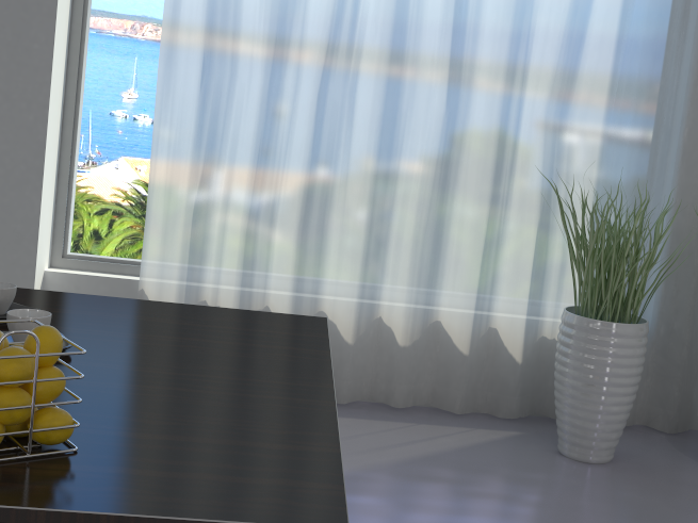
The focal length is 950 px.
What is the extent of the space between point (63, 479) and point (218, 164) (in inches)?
132

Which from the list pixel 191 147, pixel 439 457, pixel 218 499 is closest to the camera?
pixel 218 499

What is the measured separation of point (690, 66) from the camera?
453 centimetres

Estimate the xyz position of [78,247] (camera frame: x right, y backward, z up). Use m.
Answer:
(-1.31, -4.71, 0.07)

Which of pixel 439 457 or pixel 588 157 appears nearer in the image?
pixel 439 457

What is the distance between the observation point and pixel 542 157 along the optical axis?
4493 mm

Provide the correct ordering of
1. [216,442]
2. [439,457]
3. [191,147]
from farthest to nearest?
[191,147], [439,457], [216,442]

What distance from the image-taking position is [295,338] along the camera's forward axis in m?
2.15

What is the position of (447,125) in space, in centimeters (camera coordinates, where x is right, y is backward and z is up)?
(47, -447, 65)

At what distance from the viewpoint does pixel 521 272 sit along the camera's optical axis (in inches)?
181

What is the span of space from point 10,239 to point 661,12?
3248 mm

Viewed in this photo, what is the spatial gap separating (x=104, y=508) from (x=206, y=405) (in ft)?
1.46

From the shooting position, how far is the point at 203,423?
150 centimetres

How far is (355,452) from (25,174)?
1943 millimetres

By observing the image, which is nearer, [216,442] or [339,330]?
[216,442]

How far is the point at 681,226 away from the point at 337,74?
1872mm

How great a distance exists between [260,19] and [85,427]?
3.25 meters

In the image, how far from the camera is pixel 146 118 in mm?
4633

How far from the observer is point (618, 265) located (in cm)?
403

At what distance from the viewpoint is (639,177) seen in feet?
15.0

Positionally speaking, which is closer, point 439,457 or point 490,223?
point 439,457

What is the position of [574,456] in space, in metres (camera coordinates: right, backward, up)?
(1.00, -4.16, -0.87)

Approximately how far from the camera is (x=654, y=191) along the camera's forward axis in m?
4.55
